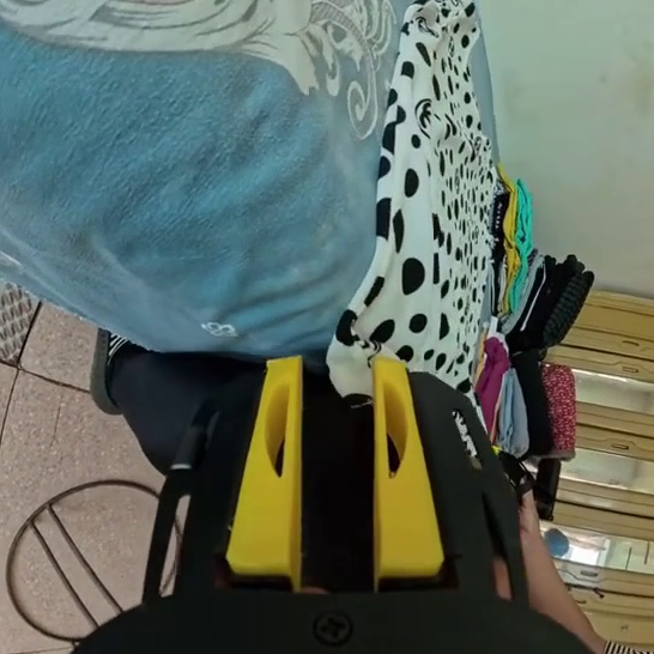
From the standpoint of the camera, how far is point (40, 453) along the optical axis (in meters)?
0.552

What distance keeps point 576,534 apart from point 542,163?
6.457 ft

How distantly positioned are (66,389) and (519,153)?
5.924 feet

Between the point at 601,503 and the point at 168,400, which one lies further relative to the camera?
the point at 601,503

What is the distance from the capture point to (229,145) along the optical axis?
127mm

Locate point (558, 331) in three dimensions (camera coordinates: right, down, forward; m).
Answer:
(1.084, -0.011, 1.356)

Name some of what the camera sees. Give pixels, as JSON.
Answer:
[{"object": "wooden dresser", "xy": [652, 497]}]

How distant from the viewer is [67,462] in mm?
607

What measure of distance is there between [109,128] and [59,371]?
74.4 cm

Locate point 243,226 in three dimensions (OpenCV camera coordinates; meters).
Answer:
(-0.039, -0.048, 0.154)

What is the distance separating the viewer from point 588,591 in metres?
1.151

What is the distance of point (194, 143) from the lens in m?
0.118

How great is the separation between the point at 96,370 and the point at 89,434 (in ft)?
0.553

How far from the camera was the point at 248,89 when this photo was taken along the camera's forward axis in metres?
0.124

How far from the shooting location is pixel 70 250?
0.493 feet

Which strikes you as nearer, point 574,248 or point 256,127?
point 256,127

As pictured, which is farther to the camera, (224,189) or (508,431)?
(508,431)

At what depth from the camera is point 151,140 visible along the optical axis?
0.108 m
